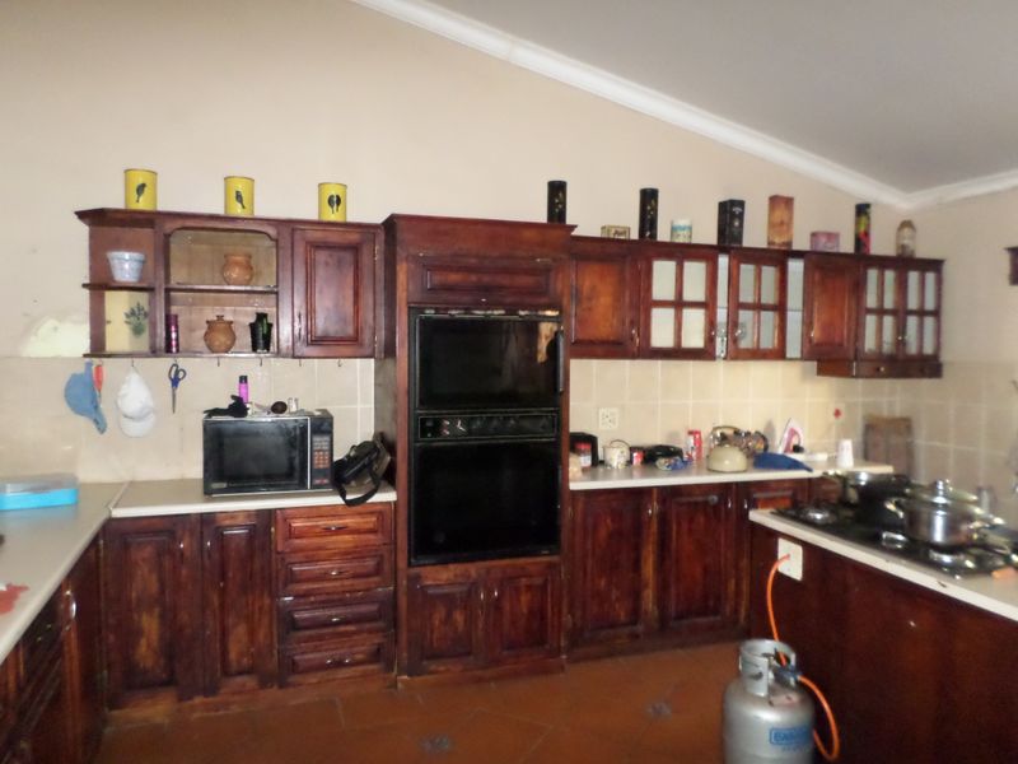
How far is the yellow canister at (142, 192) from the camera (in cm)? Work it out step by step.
Edges: (140, 168), (140, 210)
Real size ≈ 17.6 cm
Size in pixels = 210 - 168 = 42 px
Focal length ≈ 730 px
Depth = focal length × real size / size in pixels = 730 × 17.6 / 42 = 305.9 cm
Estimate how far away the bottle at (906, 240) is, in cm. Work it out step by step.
Edges: (906, 219), (905, 256)
Real size ≈ 22.6 cm
Size in pixels = √((906 - 905)² + (256 - 219)²) = 37 px
Depth = focal length × real size / size in pixels = 730 × 22.6 / 37 = 445.9 cm
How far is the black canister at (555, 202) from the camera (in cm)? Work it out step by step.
Edges: (557, 180), (557, 224)
Real size ≈ 22.3 cm
Size in pixels = 224 - 180 = 44 px
Depth = focal length × real size / size in pixels = 730 × 22.3 / 44 = 370.0 cm
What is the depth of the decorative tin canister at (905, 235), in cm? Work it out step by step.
Edges: (907, 219), (906, 256)
Real size ≈ 22.9 cm
Size in pixels = √((907 - 906)² + (256 - 219)²) = 37 px
Depth = focal length × real size / size in pixels = 730 × 22.9 / 37 = 451.8 cm
